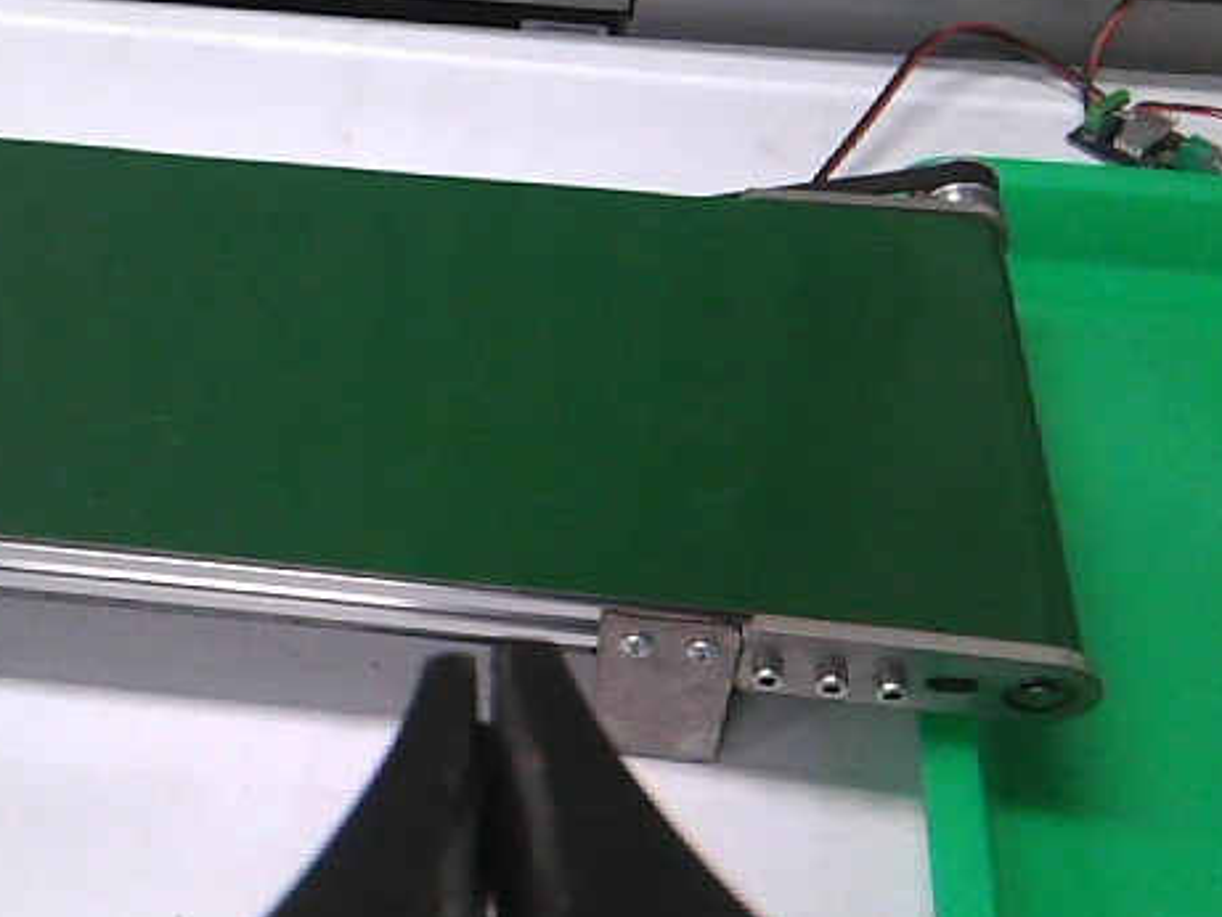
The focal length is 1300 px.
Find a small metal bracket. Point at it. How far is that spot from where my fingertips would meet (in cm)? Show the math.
Where the fingertips would meet: at (515, 751), depth ≈ 11.7 cm
Small metal bracket: at (674, 687), depth ≈ 32.2 cm
Forward = object depth - fingertip depth = 32.2 - 11.7 = 20.5 cm
Right of the fingertips ≈ 4.4 cm
Down from the fingertips ≈ 4.1 cm
Distance = √(forward² + right² + down²) = √(20.5² + 4.4² + 4.1²) = 21.4 cm
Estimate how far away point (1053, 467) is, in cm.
41.1
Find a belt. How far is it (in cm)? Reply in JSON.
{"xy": [335, 385], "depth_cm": 34.8}
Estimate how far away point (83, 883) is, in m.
0.33
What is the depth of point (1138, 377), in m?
0.44
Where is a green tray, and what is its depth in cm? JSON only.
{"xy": [1180, 587], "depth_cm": 38.1}
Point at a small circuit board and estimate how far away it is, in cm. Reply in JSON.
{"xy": [1141, 131], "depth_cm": 50.4}
